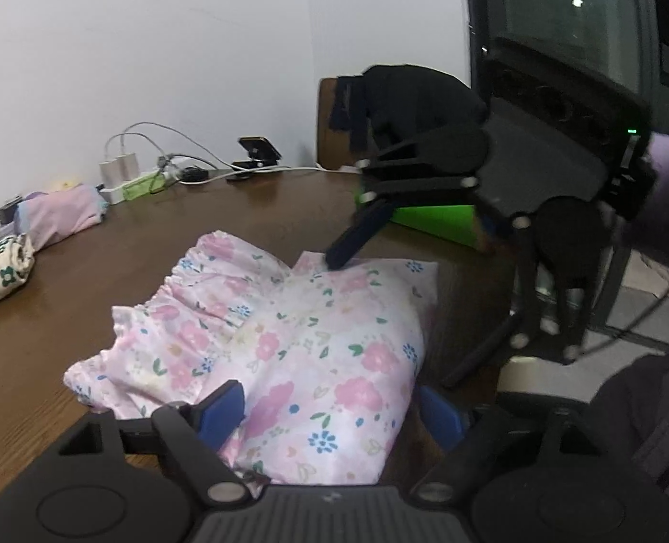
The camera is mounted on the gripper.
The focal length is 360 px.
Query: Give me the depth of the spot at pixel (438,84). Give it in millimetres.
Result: Close to 809 mm.
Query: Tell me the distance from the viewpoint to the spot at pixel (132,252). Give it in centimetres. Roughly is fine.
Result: Somewhere near 39 cm.
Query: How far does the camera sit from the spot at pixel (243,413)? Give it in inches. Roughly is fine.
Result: Estimated at 5 in.
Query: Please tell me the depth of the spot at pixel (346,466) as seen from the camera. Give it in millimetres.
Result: Maybe 114 mm.
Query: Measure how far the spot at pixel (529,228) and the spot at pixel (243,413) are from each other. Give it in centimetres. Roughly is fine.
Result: Roughly 17 cm in a straight line.
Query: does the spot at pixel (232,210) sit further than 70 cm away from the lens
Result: No
